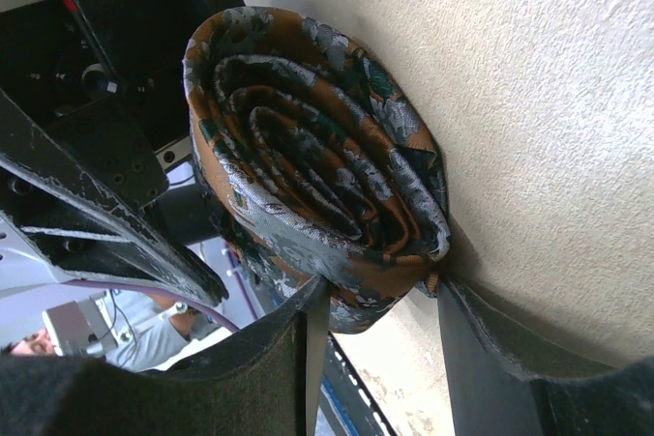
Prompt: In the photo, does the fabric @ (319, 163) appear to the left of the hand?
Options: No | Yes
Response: Yes

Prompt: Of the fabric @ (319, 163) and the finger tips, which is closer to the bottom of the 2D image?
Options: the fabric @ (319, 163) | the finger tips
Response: the finger tips

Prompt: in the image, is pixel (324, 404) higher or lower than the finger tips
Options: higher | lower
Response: lower

